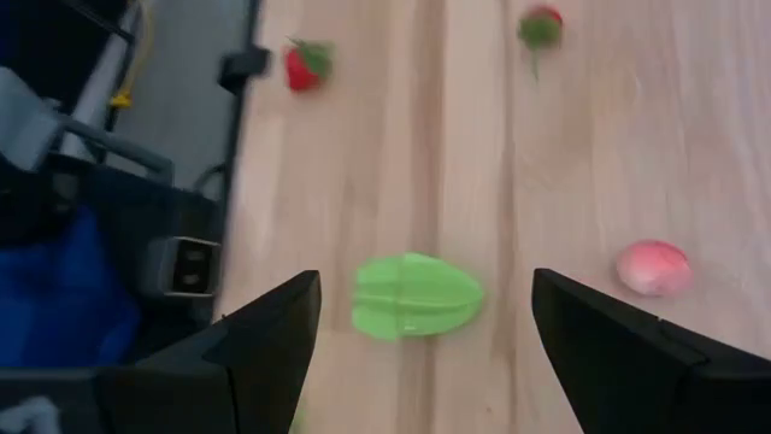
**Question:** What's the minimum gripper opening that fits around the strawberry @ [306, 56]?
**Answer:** 3.8 cm

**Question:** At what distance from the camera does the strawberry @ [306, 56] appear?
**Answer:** 30.5 cm

